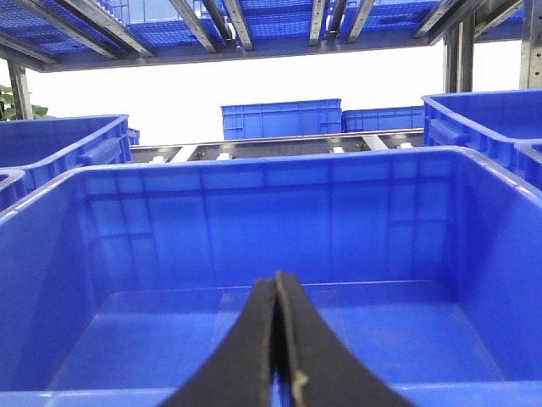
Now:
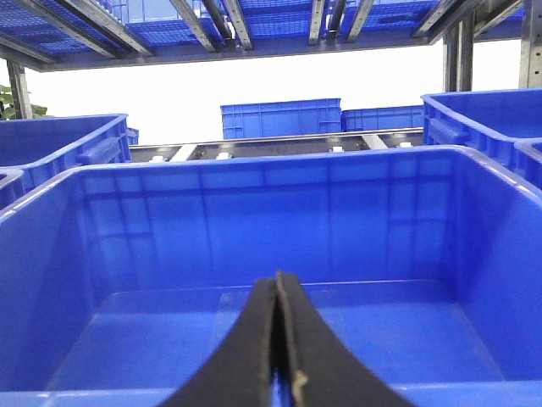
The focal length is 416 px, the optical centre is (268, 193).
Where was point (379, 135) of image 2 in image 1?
[380, 135]
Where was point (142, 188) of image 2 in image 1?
[143, 189]
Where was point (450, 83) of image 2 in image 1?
[451, 84]
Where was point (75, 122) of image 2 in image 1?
[76, 123]
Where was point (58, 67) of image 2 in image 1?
[58, 67]
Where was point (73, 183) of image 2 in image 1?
[74, 184]
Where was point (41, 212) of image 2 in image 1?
[42, 213]
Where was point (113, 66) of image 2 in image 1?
[113, 67]
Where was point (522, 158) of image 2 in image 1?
[523, 159]
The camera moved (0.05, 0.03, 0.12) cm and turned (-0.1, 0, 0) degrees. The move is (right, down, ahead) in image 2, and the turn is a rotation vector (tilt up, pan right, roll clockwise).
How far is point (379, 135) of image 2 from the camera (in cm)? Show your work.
Match in image 1: (380, 135)
Lens distortion: small
Without the rotation = (380, 135) rotated by (0.1, 0, 0) degrees = (380, 134)
Shift in x = 380 - 379 = 1 px, too small to triangulate
Depth ~ 111.9 cm
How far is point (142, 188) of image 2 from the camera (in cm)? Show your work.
Match in image 1: (143, 189)
Lens distortion: small
Without the rotation = (143, 189) rotated by (0.1, 0, 0) degrees = (143, 188)
Shift in x = 143 - 142 = 1 px, too small to triangulate
Depth ~ 45.8 cm
